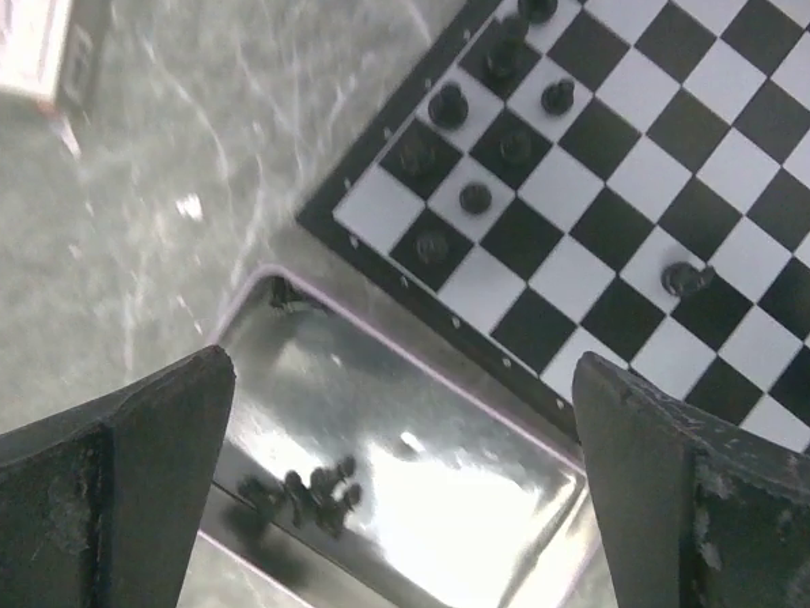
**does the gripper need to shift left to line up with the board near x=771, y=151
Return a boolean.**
False

